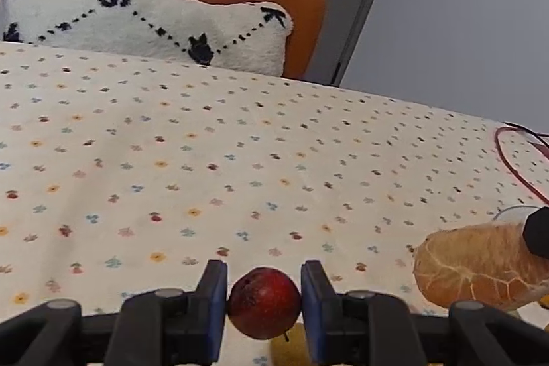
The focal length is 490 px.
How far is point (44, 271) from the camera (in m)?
0.22
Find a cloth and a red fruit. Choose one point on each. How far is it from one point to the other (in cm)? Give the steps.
Cloth: at (241, 36), depth ≈ 80.5 cm
Red fruit: at (264, 306), depth ≈ 13.0 cm
Offset in the image plane ≈ 24.2 cm
Depth offset = 80.5 - 13.0 = 67.5 cm
Total distance = √(offset in the image plane² + depth offset²) = √(24.2² + 67.5²) = 71.7 cm
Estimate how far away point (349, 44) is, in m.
2.06
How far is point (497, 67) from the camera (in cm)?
128.8
